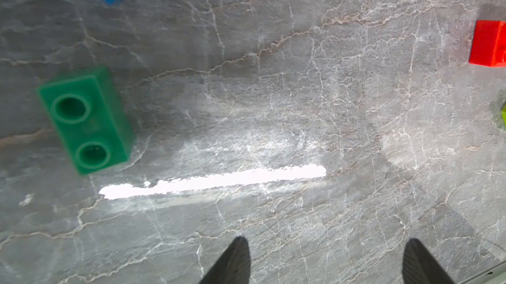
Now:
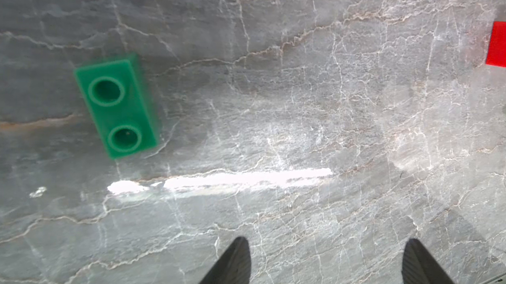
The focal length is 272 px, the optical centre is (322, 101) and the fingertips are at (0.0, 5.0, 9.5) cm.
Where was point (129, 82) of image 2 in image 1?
[96, 98]
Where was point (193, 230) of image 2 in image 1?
[173, 239]
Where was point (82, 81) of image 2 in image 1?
[45, 99]
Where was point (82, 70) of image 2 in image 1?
[45, 87]
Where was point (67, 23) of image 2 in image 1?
[31, 38]
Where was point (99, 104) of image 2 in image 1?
[64, 122]
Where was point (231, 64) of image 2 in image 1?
[206, 73]
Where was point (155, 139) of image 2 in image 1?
[127, 153]
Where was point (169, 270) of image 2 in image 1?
[150, 280]
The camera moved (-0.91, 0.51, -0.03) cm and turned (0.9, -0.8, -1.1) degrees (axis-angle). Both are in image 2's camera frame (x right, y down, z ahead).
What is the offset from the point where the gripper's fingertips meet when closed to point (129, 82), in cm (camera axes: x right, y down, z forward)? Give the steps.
In image 1: (96, 98)
Lens distortion: small
Corrected for the turn = (96, 98) rotated by (-0.9, 0.8, 1.1) degrees = (102, 98)
Disparity in x = 102 - 129 = -27 px
Pixels from centre = 102 - 322 = -220 px
Depth = (focal length * move right - pixels from centre * move ahead) / disparity = (272 * (-0.91) - (-220) * (-0.03)) / (-27) = (-247.52 - 6.6) / (-27) = -254.12 / (-27) = 9.4 cm
Right of the camera = (x - centre x) * depth / focal length = (129 - 322) * 9.4 / 272 = -6.7 cm
Down from the camera = (y - centre y) * depth / focal length = (82 - 101) * 9.4 / 272 = -0.7 cm
From the fingertips = (right, down, depth) - fingertips = (-6.7, -0.7, 9.4) - (0.0, 5.0, 9.5) = (-6.7, -5.7, -0.1) cm
If I closed now, would that point be between the fingertips? no
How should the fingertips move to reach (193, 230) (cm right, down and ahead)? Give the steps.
In image 1: (173, 239)
Lens distortion: small
Corrected for the turn = (173, 239) rotated by (-0.9, 0.8, 1.1) degrees = (174, 240)
Disparity in x = 174 - 193 = -19 px
Pixels from centre = 174 - 322 = -148 px
Depth = (focal length * move right - pixels from centre * move ahead) / disparity = (272 * (-0.91) - (-148) * (-0.03)) / (-19) = (-247.52 - 4.44) / (-19) = -251.96 / (-19) = 13.3 cm
Right of the camera ~ -6.3 cm
Down from the camera ~ 5.9 cm
From the fingertips = (right, down, depth) - fingertips = (-6.3, 5.9, 13.3) - (0.0, 5.0, 9.5) = (-6.3, 0.9, 3.8) cm
If I closed now, would that point be between the fingertips? no
